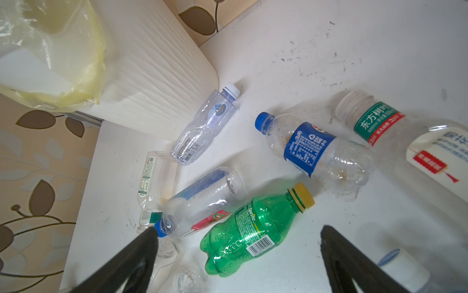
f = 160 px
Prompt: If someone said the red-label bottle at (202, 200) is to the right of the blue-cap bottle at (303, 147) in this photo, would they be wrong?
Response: yes

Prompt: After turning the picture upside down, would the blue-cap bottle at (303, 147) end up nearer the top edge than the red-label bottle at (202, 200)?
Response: no

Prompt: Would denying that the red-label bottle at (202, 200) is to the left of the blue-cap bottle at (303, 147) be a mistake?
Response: yes

